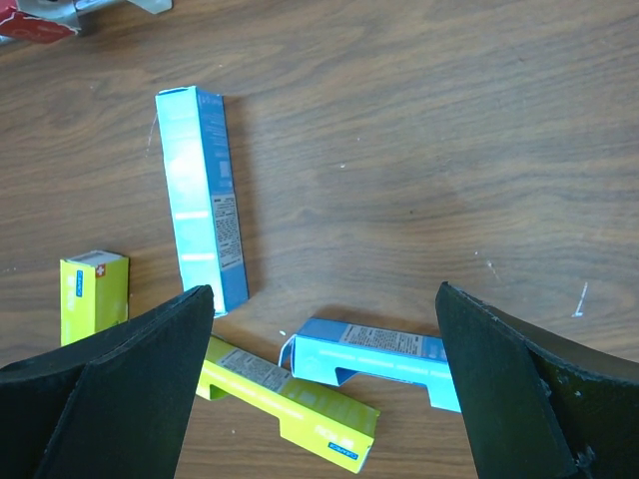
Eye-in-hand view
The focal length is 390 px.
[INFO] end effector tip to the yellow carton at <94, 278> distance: 24.2 centimeters
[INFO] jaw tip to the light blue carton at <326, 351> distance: 12.7 centimeters
